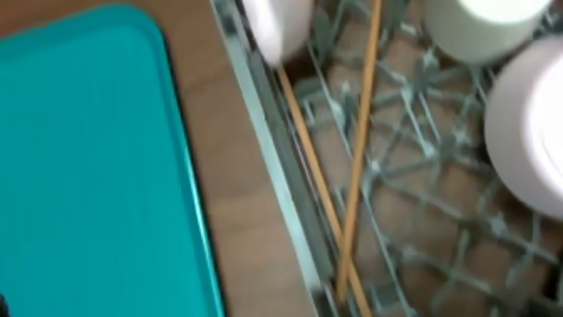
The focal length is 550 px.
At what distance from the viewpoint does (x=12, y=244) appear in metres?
0.455

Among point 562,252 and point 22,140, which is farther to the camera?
point 22,140

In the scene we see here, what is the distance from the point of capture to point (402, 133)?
39.6 centimetres

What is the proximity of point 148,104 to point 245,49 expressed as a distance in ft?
0.450

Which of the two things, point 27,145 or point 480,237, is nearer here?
point 480,237

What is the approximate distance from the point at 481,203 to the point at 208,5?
26.4cm

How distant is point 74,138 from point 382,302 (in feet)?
0.924

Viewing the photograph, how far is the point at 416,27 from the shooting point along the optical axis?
0.414 metres

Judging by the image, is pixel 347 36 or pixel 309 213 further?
pixel 347 36

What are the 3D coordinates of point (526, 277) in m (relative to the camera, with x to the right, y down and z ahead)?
(0.166, 0.080, 0.380)

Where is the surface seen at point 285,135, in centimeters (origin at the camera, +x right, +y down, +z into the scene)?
(0.3, -1.6, 36.9)

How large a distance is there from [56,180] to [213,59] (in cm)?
16.8

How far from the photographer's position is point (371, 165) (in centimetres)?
40.0

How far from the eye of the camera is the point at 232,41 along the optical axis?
338mm

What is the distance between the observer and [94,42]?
1.517ft

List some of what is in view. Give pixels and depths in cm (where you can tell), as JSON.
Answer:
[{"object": "chopsticks", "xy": [361, 145], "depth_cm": 37.8}, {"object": "dish rack", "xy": [275, 133]}]

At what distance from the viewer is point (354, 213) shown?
1.224 feet

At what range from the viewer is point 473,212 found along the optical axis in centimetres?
39.1
